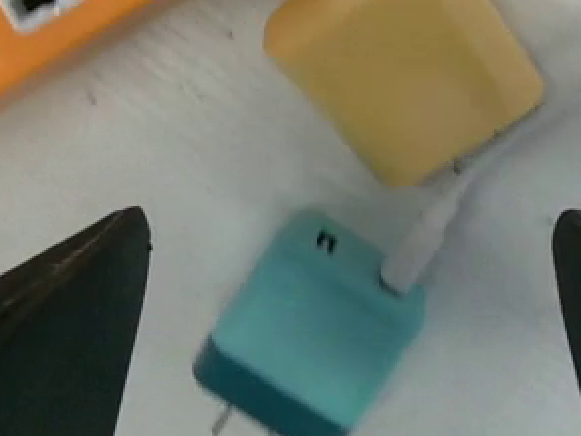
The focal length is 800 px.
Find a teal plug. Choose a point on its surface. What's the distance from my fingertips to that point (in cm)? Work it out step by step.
Where the fingertips would meet: at (349, 229), depth: about 14.9 cm
Teal plug: at (311, 338), depth: about 17.9 cm
Ahead = object depth - fingertip depth = 17.9 - 14.9 = 3.0 cm
Right of the fingertips: about -0.9 cm
Down from the fingertips: about 2.8 cm
Distance = sqrt(ahead^2 + right^2 + down^2) = sqrt(3.0^2 + (-0.9)^2 + 2.8^2) = 4.2 cm
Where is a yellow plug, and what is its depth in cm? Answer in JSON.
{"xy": [406, 55], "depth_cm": 15.6}
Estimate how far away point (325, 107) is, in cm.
16.4
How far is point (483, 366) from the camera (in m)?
0.205
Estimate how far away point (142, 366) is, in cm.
21.9
